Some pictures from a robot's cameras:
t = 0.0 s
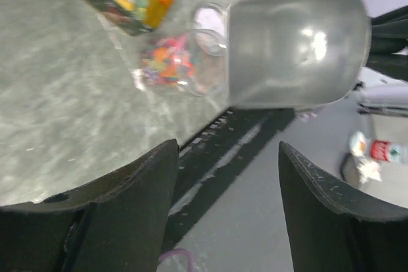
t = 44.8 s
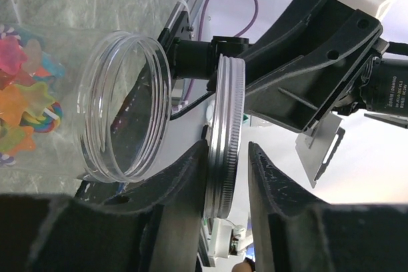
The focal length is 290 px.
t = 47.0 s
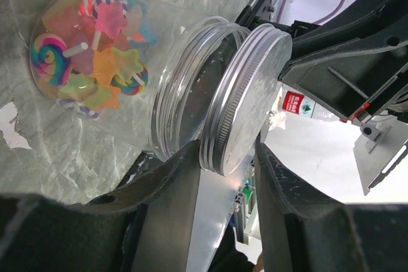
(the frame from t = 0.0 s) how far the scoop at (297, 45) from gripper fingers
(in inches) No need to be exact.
Around 3 inches.
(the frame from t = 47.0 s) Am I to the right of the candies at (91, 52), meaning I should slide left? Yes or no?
Yes.
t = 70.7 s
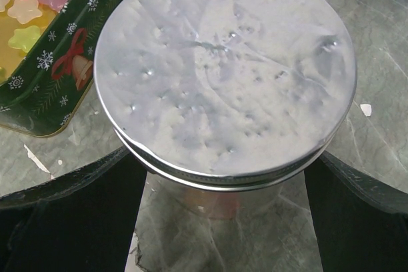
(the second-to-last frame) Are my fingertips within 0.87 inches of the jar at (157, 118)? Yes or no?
No.
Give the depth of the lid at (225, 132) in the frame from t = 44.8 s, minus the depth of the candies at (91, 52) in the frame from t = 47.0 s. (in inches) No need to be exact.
-1 inch.
